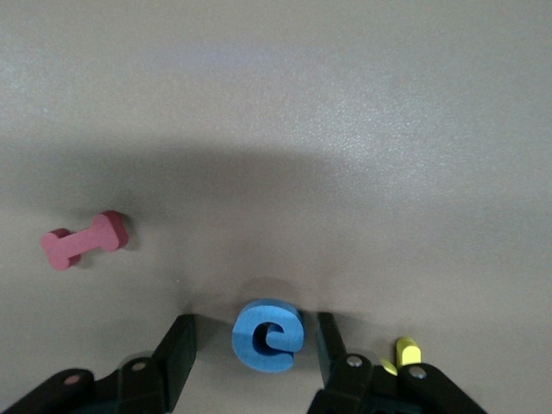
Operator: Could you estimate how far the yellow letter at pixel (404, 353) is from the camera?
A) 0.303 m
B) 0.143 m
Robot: B)
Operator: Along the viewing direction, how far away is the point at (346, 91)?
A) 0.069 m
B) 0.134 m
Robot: B)
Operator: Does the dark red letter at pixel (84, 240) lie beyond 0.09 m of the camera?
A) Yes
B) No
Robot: A)
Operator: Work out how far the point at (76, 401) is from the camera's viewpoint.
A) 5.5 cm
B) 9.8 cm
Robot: B)
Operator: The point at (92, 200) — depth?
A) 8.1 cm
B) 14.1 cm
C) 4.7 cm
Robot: B)
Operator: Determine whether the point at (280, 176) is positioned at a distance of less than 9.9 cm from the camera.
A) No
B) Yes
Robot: A)
